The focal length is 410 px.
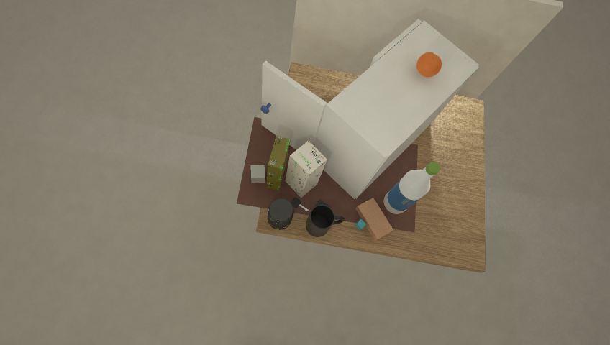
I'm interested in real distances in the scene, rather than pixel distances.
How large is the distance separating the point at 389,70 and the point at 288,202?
1.458 ft

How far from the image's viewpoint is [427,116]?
3.314 feet

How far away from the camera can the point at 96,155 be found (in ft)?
7.153

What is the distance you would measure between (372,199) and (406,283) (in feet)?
3.468

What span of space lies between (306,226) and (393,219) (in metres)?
0.274

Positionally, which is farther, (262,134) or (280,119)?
(262,134)

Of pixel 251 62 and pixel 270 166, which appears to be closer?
pixel 270 166

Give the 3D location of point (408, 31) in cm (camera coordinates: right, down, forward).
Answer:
(28.0, -38.1, 109.9)

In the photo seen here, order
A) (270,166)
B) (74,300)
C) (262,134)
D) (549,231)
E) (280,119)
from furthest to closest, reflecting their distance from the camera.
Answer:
(549,231) > (74,300) > (262,134) > (280,119) > (270,166)

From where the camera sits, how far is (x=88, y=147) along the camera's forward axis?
2191mm

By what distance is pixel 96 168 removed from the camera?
7.070 ft

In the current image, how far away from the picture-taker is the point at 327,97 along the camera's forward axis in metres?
1.387

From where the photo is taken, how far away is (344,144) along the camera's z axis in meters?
1.059

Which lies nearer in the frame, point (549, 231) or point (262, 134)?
point (262, 134)

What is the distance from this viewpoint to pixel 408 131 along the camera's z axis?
3.244 ft

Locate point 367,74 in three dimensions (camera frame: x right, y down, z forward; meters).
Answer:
(0.159, -0.251, 1.035)

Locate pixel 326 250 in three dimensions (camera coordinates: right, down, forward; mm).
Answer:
(111, 410, 2131)

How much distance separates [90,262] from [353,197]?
1.449m

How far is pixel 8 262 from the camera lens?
194.6cm

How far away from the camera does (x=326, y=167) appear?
1.259m

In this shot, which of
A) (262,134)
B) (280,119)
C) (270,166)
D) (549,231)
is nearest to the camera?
(270,166)

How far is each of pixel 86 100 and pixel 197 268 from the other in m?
1.157

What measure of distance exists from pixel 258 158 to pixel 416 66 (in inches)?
21.46
